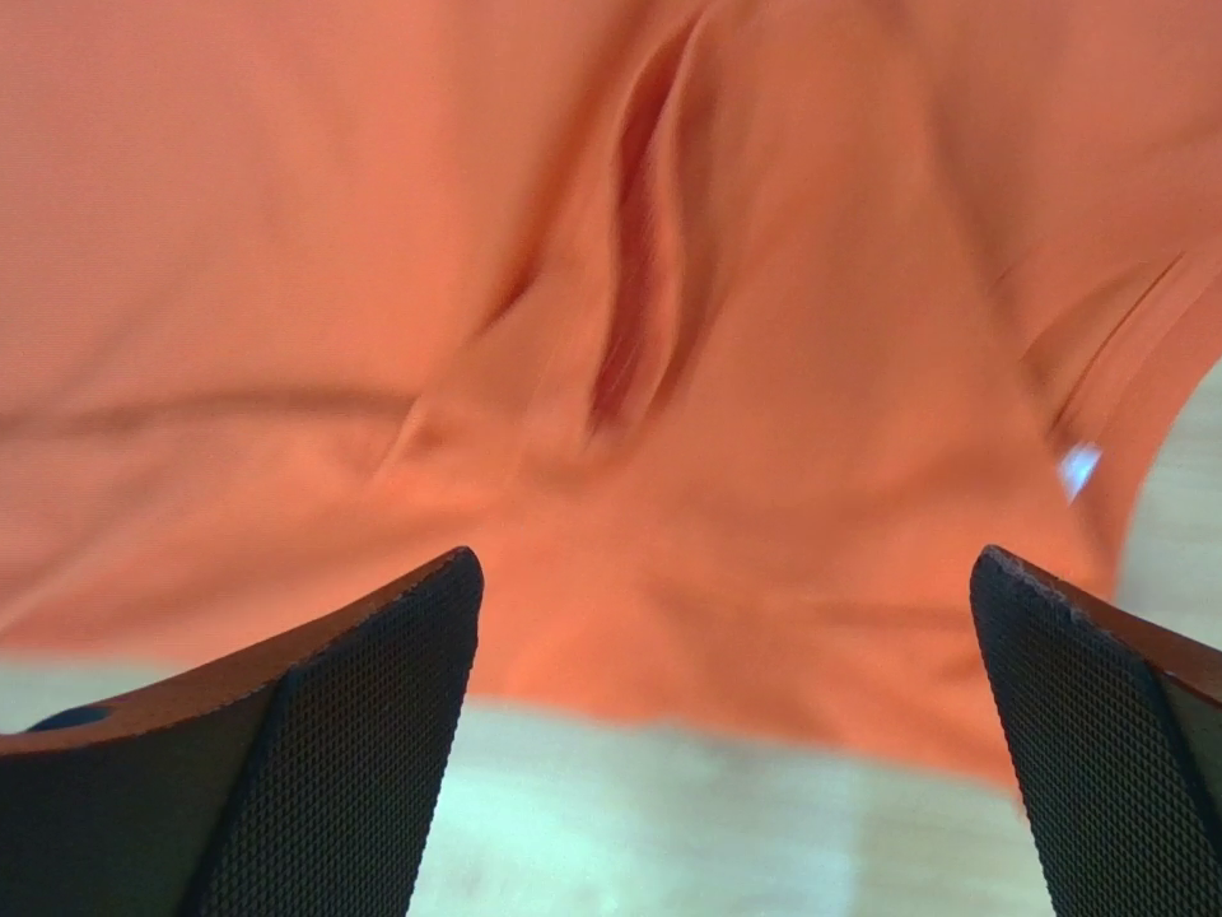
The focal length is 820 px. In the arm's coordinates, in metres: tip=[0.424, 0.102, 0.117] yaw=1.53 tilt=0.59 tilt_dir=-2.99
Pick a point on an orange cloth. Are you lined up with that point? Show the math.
Orange cloth: at (657, 294)
Spot straight below the gripper: (778, 410)
Gap right in the image ≈ -0.036 m
Gap up in the image ≈ 0.034 m
Image right, in the arm's axes = (cos(yaw), sin(yaw)) = (cos(1.53), sin(1.53)) = (0.041, 0.999)
Image up, in the arm's axes = (-sin(yaw), cos(yaw)) = (-0.999, 0.041)
Move = gap right · image right + gap up · image up = -0.036 · (0.041, 0.999) + 0.034 · (-0.999, 0.041) = (-0.035, -0.035) m
Goal = tip + move = (0.424, 0.102) + (-0.035, -0.035) = (0.389, 0.067) m
Length of the move = √((-0.035)² + (-0.035)²) = 0.049 m
Lined up (within 0.02 m)? 0.049 ≥ 0.02, so no
